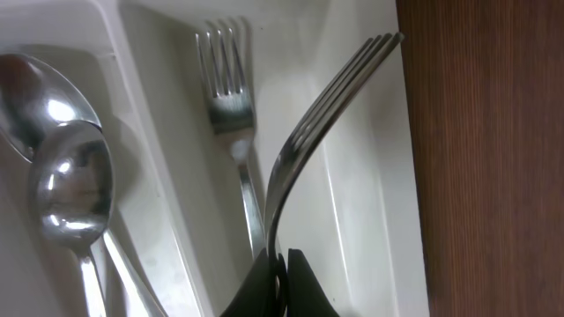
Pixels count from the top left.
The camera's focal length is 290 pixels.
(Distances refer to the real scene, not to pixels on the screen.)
Between the point at (x=268, y=112) and the point at (x=103, y=172), the distance is 3.9 inches.
As for the point at (x=154, y=75) and the point at (x=543, y=31), the farther away is the point at (x=543, y=31).
Taking depth into account, the point at (x=66, y=293) and the point at (x=543, y=31) are 14.5 inches apart.
